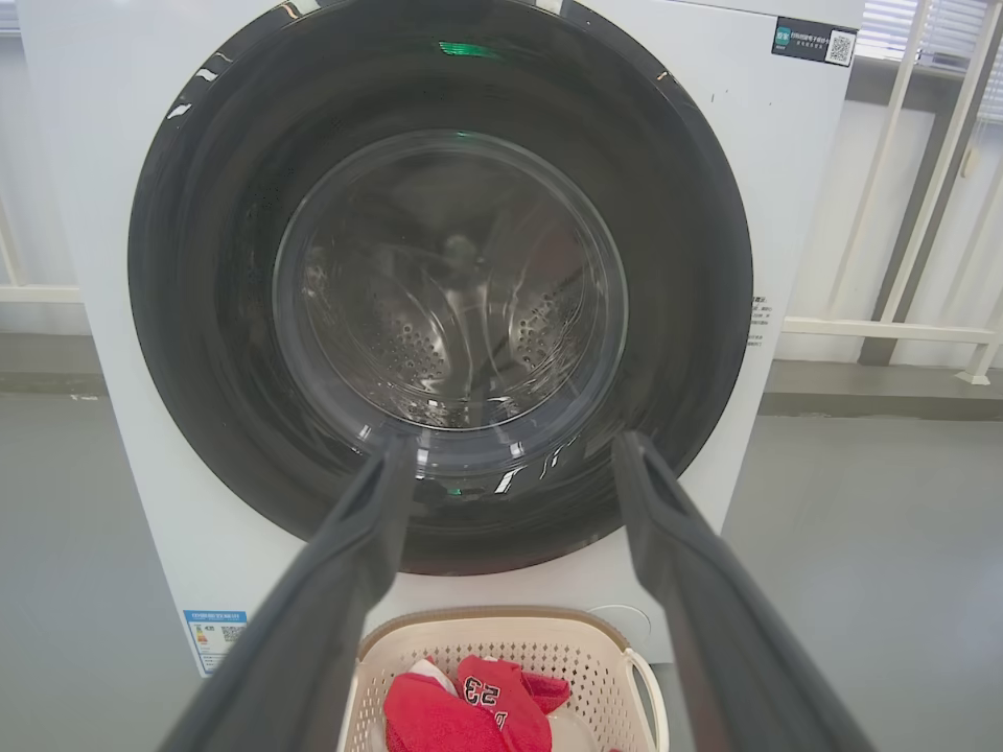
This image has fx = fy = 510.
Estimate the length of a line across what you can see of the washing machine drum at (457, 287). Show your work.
Physical size ≈ 47.6 cm
Endpoints: (130, 287), (749, 287)
Size in pixels = 749 - 130 = 619 px
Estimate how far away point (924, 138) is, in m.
1.405
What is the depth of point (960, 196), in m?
1.468
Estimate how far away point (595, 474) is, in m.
0.482
